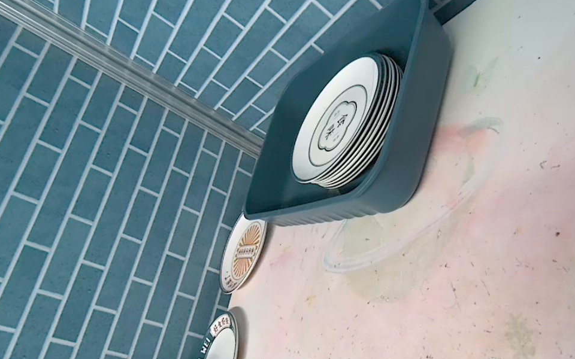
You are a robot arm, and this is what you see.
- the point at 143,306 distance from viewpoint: 75.7 cm
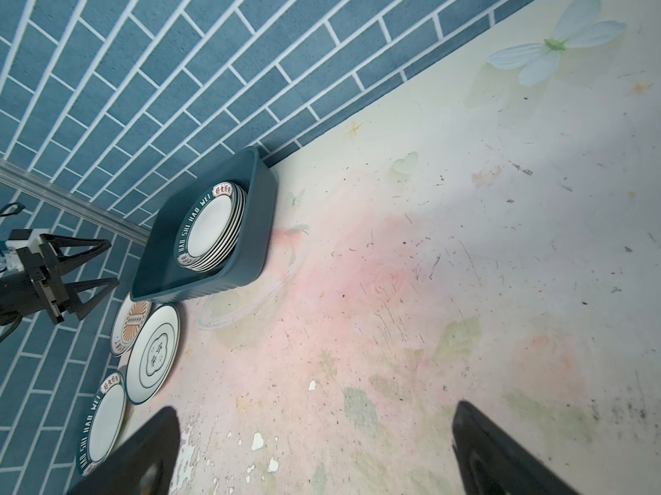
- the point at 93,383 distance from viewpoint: 61.0 cm
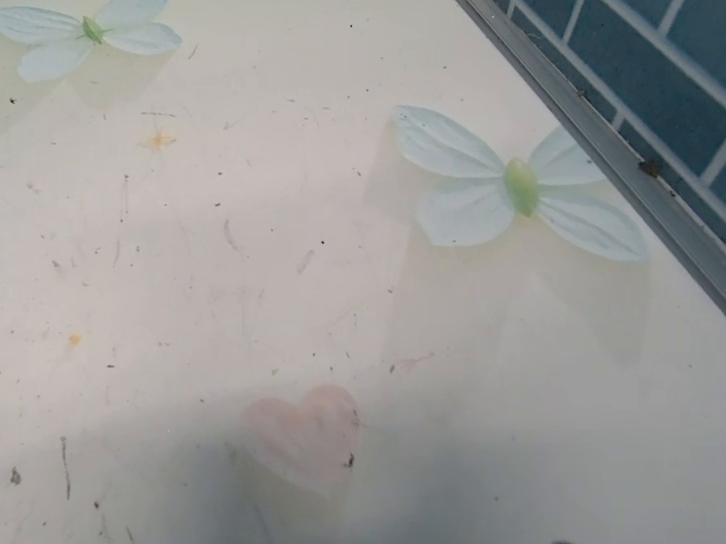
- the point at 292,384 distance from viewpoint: 18.4 cm
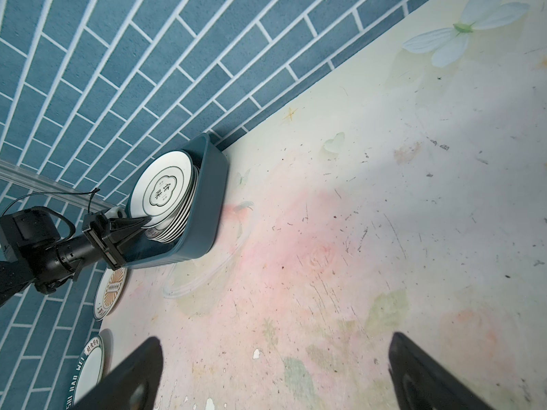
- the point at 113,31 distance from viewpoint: 38.4 cm
